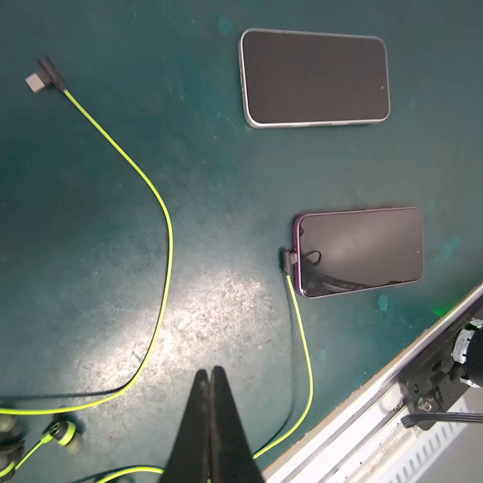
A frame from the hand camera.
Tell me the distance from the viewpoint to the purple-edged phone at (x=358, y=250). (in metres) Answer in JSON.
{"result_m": 0.262}

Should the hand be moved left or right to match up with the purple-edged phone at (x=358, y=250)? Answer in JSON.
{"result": "right"}

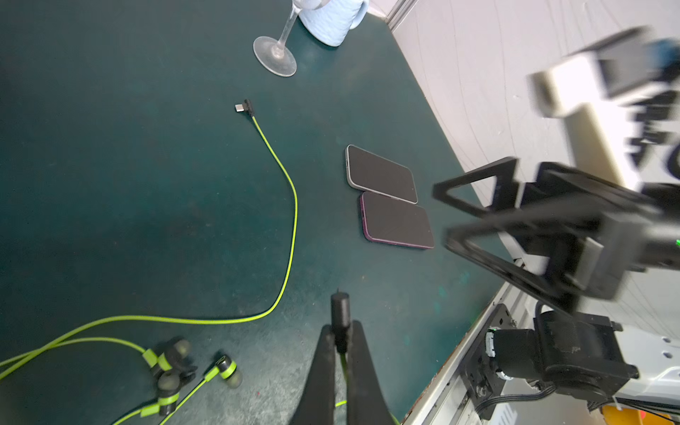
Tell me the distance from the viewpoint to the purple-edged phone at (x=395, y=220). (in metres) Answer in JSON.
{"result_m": 0.382}

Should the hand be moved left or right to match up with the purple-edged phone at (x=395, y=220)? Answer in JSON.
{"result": "right"}

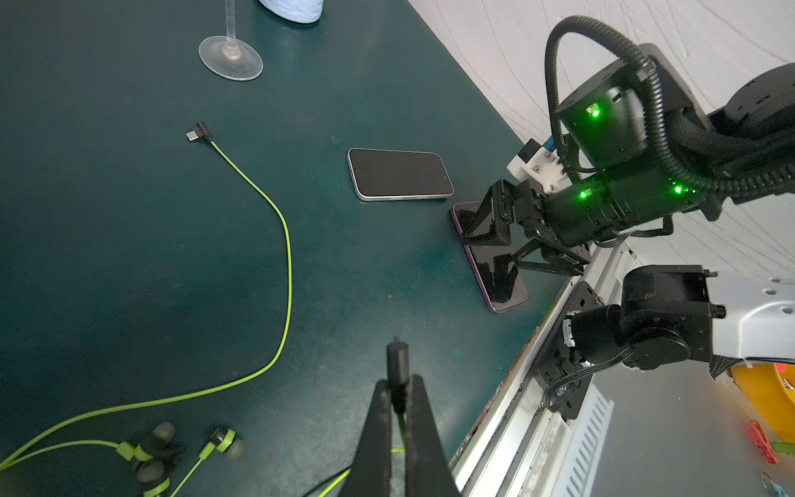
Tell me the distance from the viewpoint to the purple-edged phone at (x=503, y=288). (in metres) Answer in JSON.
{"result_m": 0.366}

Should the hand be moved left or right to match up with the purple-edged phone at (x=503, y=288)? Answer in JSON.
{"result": "right"}

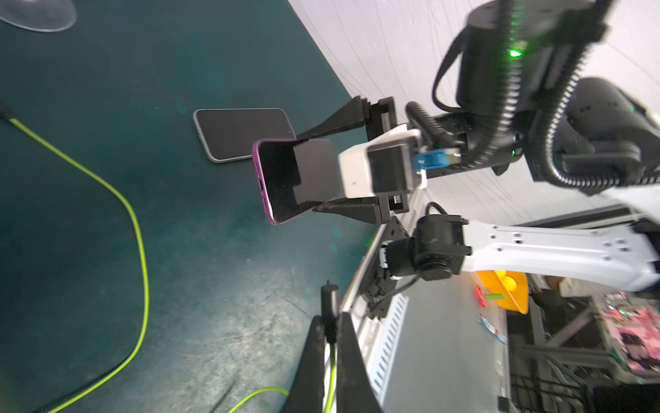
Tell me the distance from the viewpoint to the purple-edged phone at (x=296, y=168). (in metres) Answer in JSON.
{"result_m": 0.254}

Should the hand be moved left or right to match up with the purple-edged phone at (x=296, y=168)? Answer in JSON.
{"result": "left"}

